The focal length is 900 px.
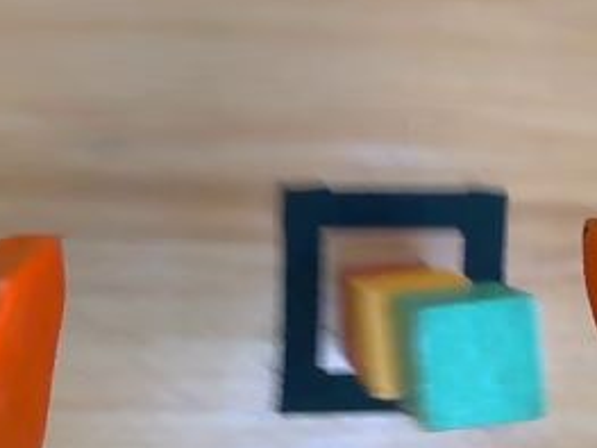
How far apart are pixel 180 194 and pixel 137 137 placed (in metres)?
0.030

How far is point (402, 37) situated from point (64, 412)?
213 mm

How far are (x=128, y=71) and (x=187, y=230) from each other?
2.77 inches

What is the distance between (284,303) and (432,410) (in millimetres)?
96

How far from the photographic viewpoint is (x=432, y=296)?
315 millimetres

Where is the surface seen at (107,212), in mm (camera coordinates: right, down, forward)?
(-80, -5, 372)

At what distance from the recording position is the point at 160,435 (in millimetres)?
382

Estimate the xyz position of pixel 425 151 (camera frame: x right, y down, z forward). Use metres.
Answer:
(0.053, -0.030, 0.376)

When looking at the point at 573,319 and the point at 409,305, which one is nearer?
the point at 409,305

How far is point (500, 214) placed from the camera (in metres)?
0.380

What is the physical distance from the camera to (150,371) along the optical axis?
379mm

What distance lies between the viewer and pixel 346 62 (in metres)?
0.371

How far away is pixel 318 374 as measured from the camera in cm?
38.3

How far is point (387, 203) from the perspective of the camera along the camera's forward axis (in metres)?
0.377

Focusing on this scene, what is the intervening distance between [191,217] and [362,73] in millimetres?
93

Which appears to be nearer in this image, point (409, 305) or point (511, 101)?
point (409, 305)

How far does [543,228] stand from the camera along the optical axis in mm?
382

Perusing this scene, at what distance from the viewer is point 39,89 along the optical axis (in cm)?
36.6

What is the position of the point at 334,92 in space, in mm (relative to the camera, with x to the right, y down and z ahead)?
(15, -55, 372)

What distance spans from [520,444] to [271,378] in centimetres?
11.2
